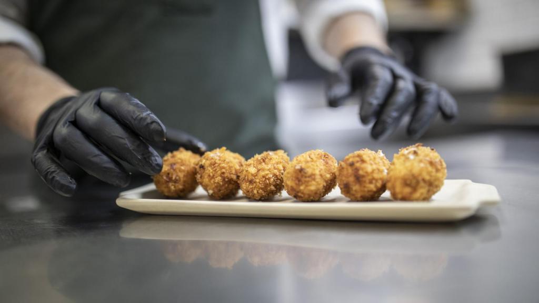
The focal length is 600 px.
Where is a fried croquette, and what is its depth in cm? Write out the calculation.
Position in the image: (416, 173)
Edge pixels: (390, 192), (440, 156)
Size in the image = sqrt((440 - 390)**2 + (192 - 156)**2) = 62 px
Real size ~ 4.8 cm
Depth = focal length * real size / size in the image = 600 * 4.8 / 62 = 46.5 cm
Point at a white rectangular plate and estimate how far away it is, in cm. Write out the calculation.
Position in the image: (329, 207)
Edge pixels: (118, 204), (498, 201)
Size in the image = sqrt((498 - 118)**2 + (204 - 201)**2) = 380 px
Real size ~ 30.6 cm
Depth = focal length * real size / size in the image = 600 * 30.6 / 380 = 48.3 cm
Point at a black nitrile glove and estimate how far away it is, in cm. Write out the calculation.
Position in the image: (101, 138)
Edge pixels: (35, 143), (200, 142)
Size in the image = sqrt((200 - 35)**2 + (143 - 142)**2) = 165 px
Real size ~ 14.9 cm
Depth = focal length * real size / size in the image = 600 * 14.9 / 165 = 54.2 cm
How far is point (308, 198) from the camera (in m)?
0.51
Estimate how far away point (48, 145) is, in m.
0.57
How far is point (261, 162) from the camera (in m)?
0.55
